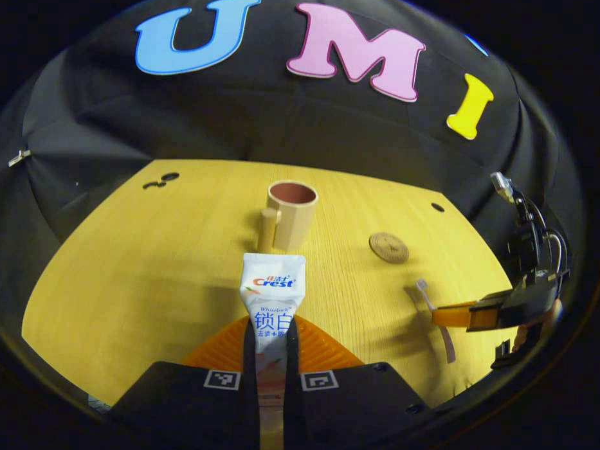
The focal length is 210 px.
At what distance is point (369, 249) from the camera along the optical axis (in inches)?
15.42

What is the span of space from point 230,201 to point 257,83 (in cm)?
33.7

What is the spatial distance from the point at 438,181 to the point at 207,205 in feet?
2.585

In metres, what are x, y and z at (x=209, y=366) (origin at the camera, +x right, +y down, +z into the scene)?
(-0.041, 0.078, 0.070)

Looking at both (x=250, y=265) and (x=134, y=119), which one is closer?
(x=250, y=265)

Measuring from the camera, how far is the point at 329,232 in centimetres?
41.1

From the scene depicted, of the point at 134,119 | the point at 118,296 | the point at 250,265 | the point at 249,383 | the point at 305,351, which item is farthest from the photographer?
the point at 134,119

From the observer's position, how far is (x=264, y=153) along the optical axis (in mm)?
566

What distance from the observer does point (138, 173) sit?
18.94 inches

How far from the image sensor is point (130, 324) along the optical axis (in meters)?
0.175

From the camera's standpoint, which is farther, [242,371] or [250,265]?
[250,265]

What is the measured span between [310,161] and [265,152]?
0.445ft

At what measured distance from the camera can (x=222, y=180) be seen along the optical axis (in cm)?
50.7

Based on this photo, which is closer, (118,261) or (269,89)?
(118,261)

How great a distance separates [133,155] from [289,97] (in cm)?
53.2

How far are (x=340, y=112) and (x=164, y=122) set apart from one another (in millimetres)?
485

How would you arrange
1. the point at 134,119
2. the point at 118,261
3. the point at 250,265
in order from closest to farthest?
the point at 250,265
the point at 118,261
the point at 134,119

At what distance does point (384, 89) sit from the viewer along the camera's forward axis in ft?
1.252

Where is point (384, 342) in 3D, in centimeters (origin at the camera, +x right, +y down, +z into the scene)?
(12.9, 19.0, 23.5)

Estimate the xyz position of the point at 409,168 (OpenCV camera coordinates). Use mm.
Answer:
(380, -216, 609)

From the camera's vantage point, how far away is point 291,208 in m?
0.294

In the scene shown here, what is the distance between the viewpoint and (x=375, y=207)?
0.519 m

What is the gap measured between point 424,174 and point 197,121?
751 millimetres
